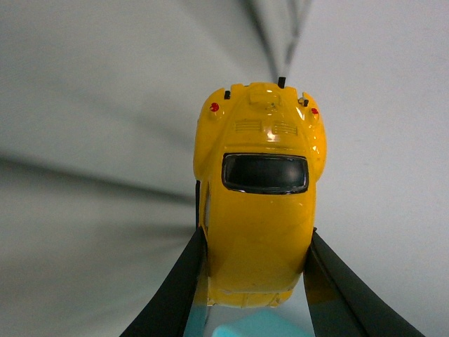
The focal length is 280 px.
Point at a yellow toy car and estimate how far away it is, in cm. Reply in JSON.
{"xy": [259, 157], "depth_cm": 8.5}
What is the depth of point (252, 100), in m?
0.09
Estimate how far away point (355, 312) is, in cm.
6.4
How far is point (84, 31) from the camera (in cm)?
12.5
